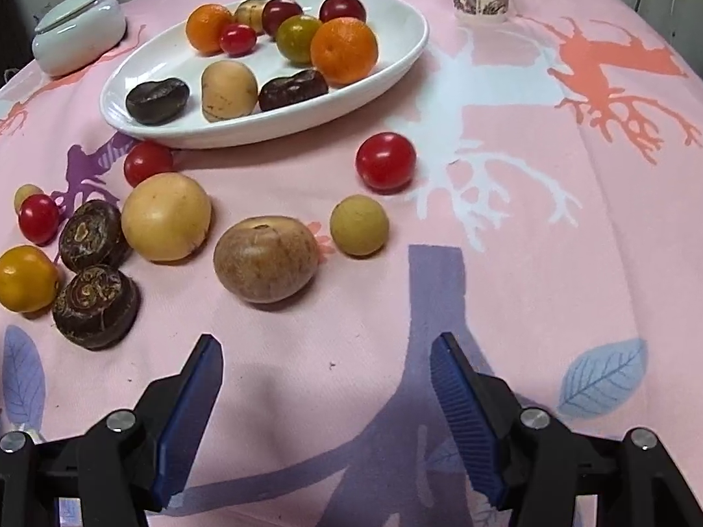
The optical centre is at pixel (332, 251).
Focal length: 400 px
Using a camera-centered coordinate system with x right, y down, z forward, where is the white jar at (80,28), in centimeters?
Answer: (-31.1, -26.4, 37.5)
